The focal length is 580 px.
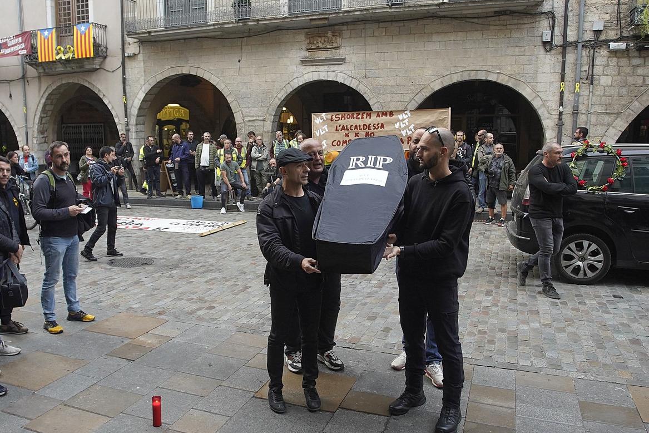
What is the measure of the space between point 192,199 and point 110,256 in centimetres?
601

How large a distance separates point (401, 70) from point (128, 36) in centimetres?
836

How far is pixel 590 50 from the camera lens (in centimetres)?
1364

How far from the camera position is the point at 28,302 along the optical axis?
6.76 metres

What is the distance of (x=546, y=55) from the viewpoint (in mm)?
13961

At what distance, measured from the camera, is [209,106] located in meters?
21.3

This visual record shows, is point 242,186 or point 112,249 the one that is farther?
point 242,186

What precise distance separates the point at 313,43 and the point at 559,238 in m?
9.95

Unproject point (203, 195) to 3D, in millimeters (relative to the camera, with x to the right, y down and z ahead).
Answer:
(-3527, -622, 16463)

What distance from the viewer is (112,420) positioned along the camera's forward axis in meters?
3.98

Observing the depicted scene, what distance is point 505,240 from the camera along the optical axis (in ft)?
36.4

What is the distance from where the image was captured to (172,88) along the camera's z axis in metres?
19.5

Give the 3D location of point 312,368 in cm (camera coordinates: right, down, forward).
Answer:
(-10, 112, 426)

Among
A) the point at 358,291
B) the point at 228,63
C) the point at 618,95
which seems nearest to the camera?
the point at 358,291

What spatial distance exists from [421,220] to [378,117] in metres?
10.9

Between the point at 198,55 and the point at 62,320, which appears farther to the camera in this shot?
the point at 198,55

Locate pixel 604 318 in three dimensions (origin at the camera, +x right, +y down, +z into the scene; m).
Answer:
(2.96, 1.09, 6.56)

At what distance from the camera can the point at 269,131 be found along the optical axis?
53.8 feet

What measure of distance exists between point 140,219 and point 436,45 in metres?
8.42

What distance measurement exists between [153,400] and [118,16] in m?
16.3

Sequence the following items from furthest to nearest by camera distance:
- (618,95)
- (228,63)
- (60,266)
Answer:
(228,63) → (618,95) → (60,266)

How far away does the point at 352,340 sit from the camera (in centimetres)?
573

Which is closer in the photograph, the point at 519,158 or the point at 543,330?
the point at 543,330
